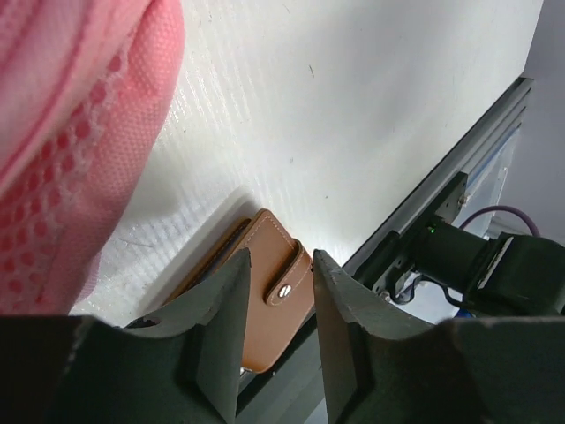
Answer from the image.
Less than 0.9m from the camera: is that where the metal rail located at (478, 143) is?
Yes
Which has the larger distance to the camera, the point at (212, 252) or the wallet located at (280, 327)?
The wallet located at (280, 327)
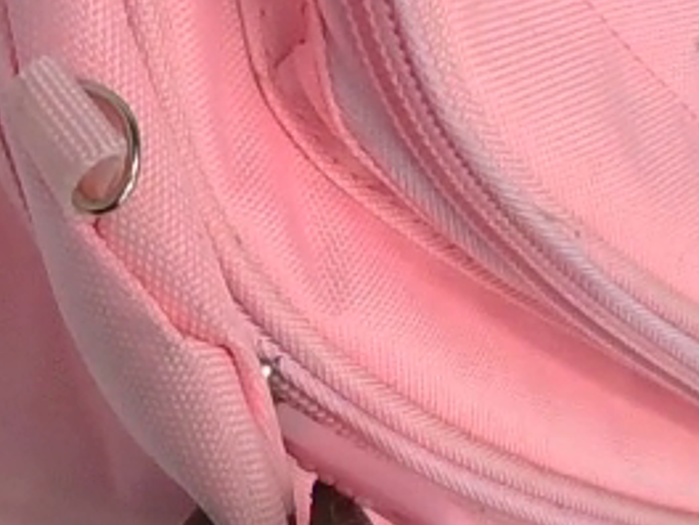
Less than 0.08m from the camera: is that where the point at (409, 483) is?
No
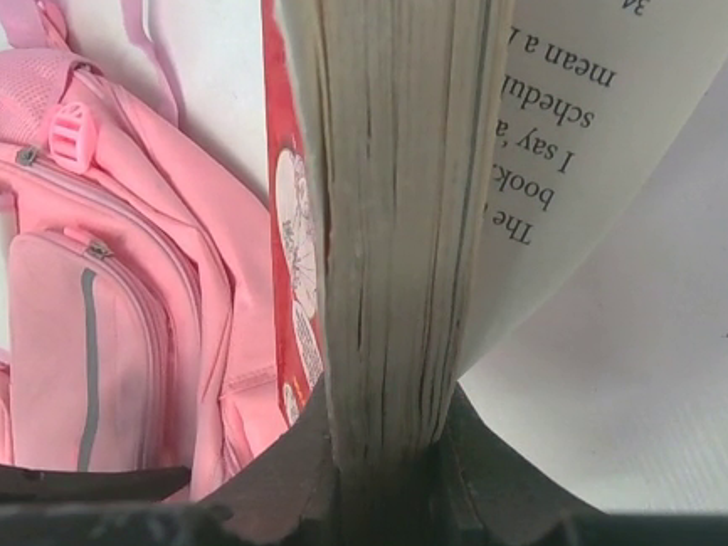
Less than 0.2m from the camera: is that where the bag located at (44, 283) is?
No
